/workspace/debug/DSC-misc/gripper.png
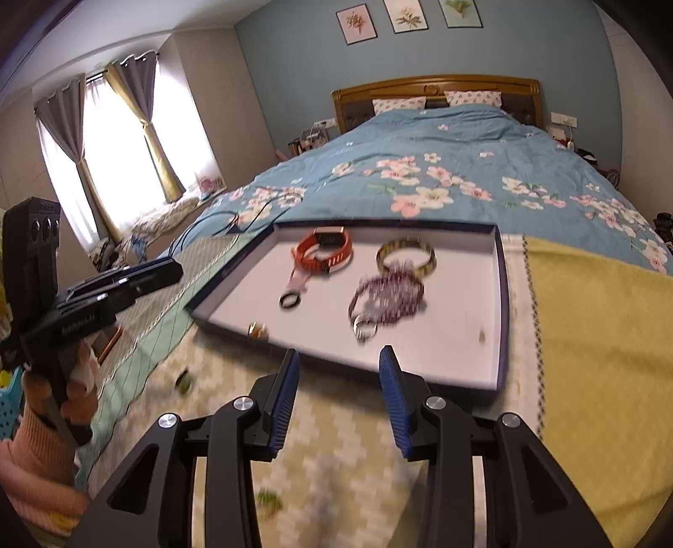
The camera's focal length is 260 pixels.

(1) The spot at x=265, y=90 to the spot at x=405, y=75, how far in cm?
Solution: 151.8 cm
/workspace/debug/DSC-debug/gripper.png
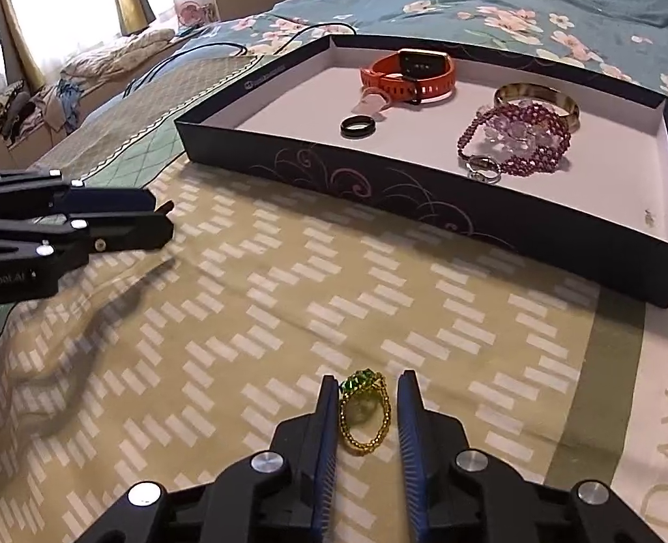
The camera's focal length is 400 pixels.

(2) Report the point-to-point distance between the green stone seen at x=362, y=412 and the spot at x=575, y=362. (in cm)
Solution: 7.7 cm
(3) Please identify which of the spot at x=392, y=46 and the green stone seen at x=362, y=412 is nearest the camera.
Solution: the green stone seen at x=362, y=412
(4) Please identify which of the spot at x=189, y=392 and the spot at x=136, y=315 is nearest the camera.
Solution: the spot at x=189, y=392
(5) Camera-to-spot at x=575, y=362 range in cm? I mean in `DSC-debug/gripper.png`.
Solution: 11.9 cm
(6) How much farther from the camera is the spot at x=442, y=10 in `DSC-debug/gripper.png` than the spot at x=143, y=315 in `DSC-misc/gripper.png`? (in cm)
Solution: 28.9 cm
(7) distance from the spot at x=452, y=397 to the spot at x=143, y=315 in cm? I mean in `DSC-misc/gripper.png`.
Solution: 42.1 cm
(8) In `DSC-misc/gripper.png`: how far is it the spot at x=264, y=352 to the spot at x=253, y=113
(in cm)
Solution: 296.2 cm
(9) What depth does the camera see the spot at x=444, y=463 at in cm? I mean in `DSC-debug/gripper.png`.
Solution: 7.4 cm
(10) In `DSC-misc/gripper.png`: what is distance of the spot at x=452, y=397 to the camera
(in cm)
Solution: 13.4 cm
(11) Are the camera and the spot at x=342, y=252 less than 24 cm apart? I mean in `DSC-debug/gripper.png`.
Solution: yes
